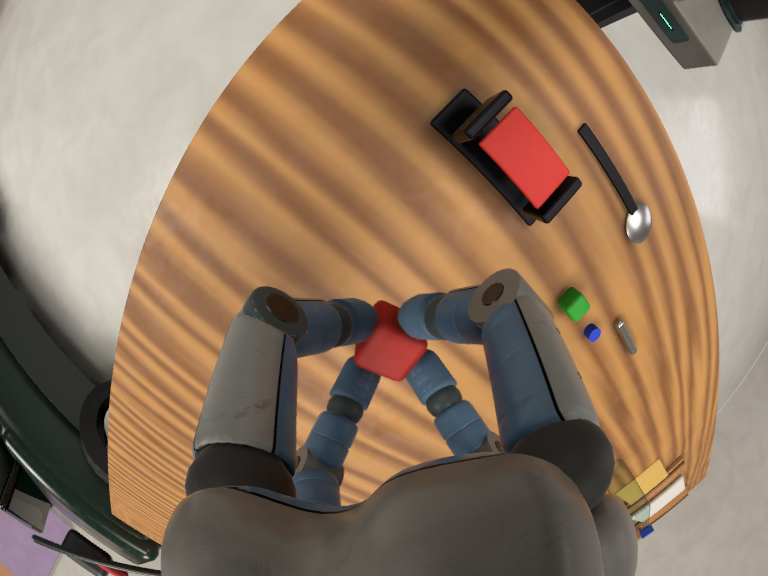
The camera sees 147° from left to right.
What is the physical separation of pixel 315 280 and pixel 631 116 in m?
0.410

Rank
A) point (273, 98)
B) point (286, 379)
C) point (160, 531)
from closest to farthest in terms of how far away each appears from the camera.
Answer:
1. point (286, 379)
2. point (273, 98)
3. point (160, 531)

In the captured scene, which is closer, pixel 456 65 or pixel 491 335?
pixel 491 335

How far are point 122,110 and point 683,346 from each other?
2094 mm

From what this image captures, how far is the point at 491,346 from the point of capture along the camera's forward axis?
2.90 inches

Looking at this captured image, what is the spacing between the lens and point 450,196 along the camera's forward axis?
0.871 feet

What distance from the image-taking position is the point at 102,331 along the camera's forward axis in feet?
4.285

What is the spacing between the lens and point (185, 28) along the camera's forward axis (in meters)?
0.735

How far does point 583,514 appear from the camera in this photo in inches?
0.94

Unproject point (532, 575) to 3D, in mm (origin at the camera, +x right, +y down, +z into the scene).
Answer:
(14, 27, 16)

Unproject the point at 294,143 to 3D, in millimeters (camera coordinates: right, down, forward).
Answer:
(-82, -132, 243)

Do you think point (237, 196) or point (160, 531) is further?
point (160, 531)

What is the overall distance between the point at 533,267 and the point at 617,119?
20.7 cm

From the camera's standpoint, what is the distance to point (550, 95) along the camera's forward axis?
0.223m

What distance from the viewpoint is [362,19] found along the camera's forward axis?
0.196 metres

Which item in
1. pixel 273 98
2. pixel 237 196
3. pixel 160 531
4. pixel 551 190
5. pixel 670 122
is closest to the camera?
pixel 551 190

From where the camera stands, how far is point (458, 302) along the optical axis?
10.2 cm

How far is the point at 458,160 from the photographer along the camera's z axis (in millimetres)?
252

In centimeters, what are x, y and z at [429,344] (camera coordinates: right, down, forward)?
(5.1, 6.3, 32.8)

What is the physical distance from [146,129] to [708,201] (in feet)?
10.247

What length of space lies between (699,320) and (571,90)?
1.630 feet

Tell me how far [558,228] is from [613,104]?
0.550 feet

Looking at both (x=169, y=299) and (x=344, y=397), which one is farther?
(x=169, y=299)
